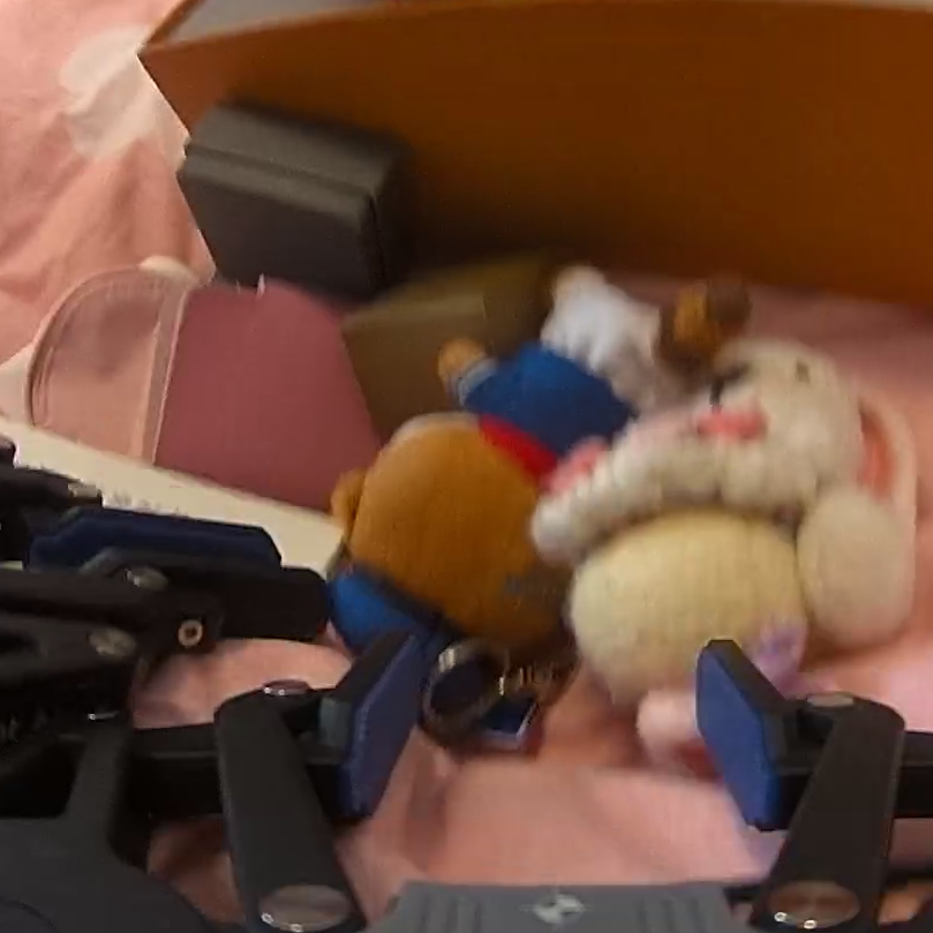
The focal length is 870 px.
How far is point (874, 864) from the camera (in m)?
0.062
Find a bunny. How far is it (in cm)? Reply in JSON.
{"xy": [727, 531], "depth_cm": 17.9}
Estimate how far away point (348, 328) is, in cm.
27.4
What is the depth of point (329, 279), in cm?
29.4
